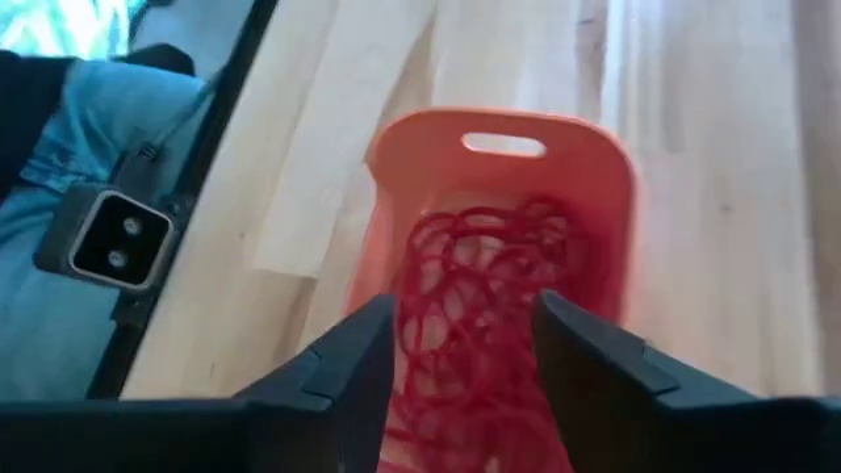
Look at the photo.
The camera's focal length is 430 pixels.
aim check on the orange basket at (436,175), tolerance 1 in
Yes
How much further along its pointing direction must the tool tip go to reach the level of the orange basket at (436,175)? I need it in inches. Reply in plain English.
The orange basket at (436,175): 4.1 in.
